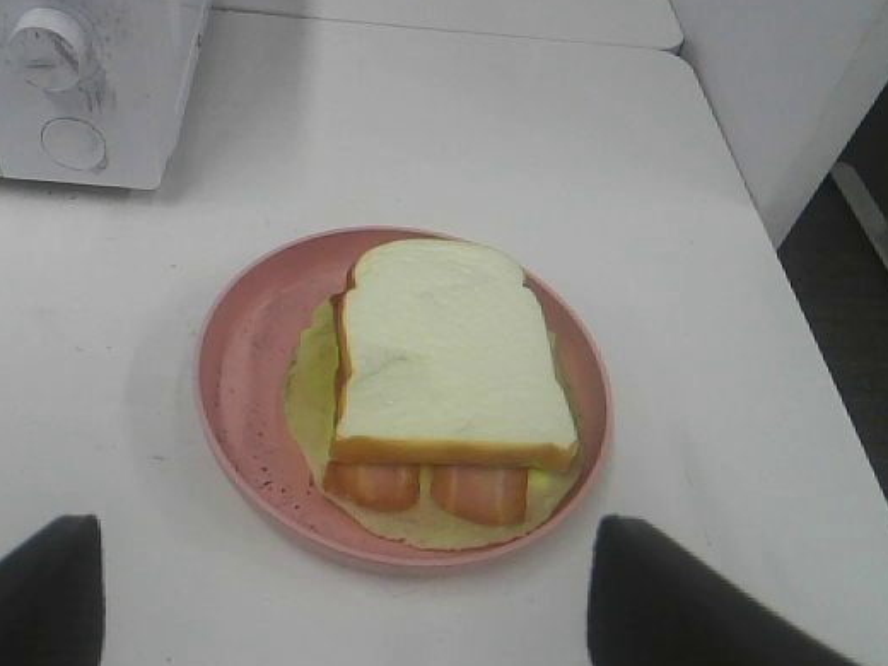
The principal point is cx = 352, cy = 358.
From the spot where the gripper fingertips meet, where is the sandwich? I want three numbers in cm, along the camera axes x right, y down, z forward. 3.4, -0.5, 26.0
